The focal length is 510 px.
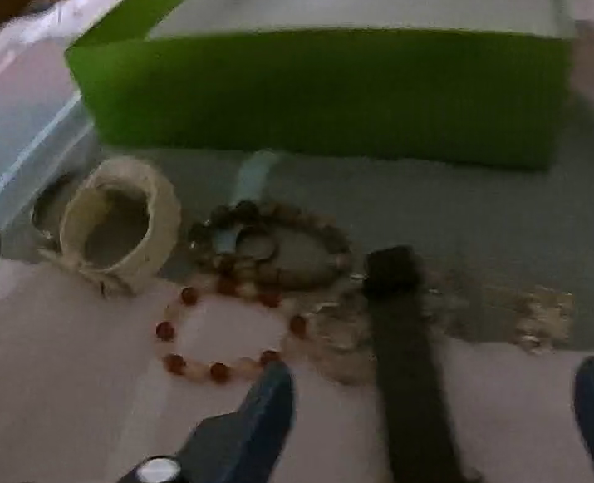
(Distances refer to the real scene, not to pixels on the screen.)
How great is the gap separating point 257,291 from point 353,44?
0.113 metres

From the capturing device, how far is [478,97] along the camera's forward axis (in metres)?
0.210

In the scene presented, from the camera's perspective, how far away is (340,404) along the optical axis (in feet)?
0.580

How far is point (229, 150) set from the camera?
285 millimetres

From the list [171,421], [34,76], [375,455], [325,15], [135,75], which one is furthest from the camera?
[34,76]

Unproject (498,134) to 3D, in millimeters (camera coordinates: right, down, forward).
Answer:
(92, -51, 221)

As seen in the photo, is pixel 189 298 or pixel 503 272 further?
pixel 189 298

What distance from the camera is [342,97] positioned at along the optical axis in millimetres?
235

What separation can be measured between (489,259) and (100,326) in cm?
17.6

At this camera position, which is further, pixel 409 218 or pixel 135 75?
pixel 135 75

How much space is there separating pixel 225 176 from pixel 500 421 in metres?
0.182

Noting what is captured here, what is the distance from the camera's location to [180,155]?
0.960 ft

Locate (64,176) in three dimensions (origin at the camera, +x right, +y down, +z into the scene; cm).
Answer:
(-15.1, -3.9, 30.2)

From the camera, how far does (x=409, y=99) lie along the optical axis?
223 millimetres

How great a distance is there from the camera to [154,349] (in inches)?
8.23

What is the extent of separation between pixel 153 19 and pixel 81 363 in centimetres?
24.4

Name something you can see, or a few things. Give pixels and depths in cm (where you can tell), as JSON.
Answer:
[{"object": "red bead bracelet", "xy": [218, 328]}, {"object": "small silver trinket", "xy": [542, 312], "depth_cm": 17.9}, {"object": "green box", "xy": [326, 104], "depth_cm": 24.1}, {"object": "dark bead bracelet", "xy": [277, 241]}, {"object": "white watch", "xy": [119, 229], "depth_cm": 26.3}, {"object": "black watch", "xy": [414, 370]}]

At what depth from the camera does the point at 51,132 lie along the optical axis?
0.353 m
